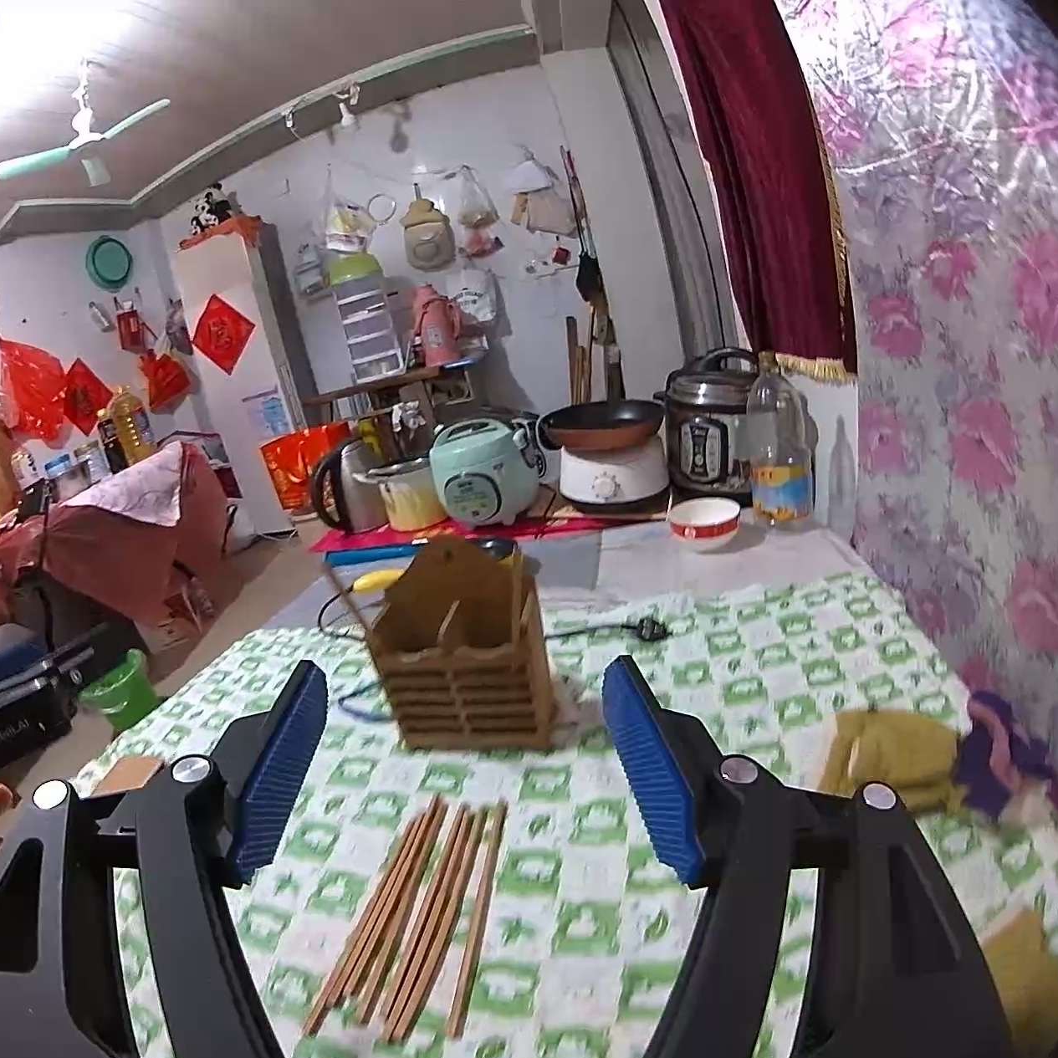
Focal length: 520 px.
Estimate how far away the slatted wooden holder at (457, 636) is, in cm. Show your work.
Real size: about 19.5 cm
Opposite edges: (422, 547), (476, 749)
Size in pixels = sqrt((476 - 422)^2 + (749 - 547)^2) = 209 px
Depth = focal length * real size / size in pixels = 520 * 19.5 / 209 = 48.5 cm
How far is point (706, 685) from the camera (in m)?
0.457
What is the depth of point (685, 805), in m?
0.075
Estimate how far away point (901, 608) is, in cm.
44.3
